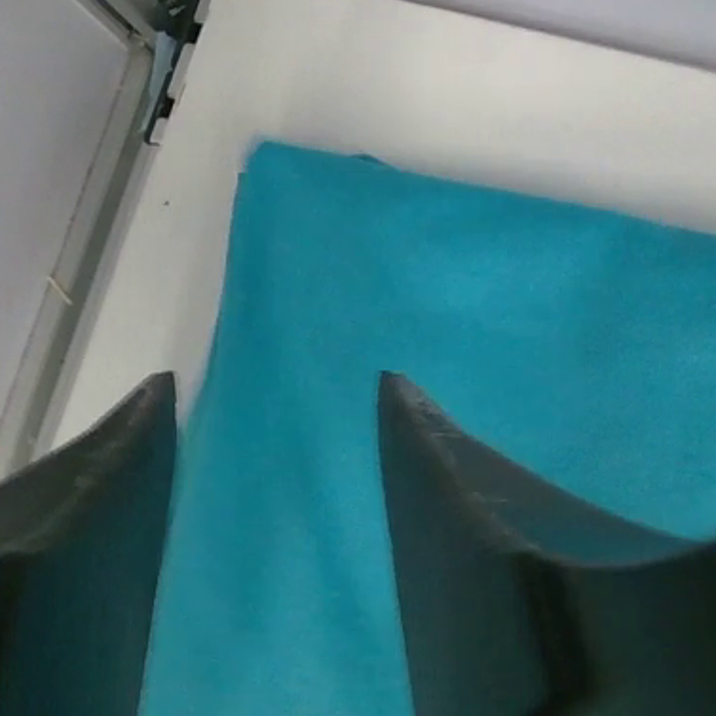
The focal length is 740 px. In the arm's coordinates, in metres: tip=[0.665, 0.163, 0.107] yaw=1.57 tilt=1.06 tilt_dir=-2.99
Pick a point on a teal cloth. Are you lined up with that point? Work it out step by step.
Teal cloth: pixel (686, 378)
Where the gripper would land if lowered straight down: (349, 395)
Gap right in the picture ≈ 0.102 m
Gap up in the picture ≈ 0.003 m
Picture right, in the arm's axes = (cos(yaw), sin(yaw)) = (cos(1.57), sin(1.57)) = (0.001, 1.000)
Picture up, in the arm's axes = (-sin(yaw), cos(yaw)) = (-1.000, 0.001)
Move = gap right × picture right + gap up × picture up = 0.102 × (0.001, 1.000) + 0.003 × (-1.000, 0.001) = (-0.003, 0.102) m
Target = tip + move = (0.665, 0.163) + (-0.003, 0.102) = (0.662, 0.265) m
Length of the move = √((-0.003)² + 0.102²) = 0.102 m
Lined up (within 0.02 m)? 0.102 ≥ 0.02, so no
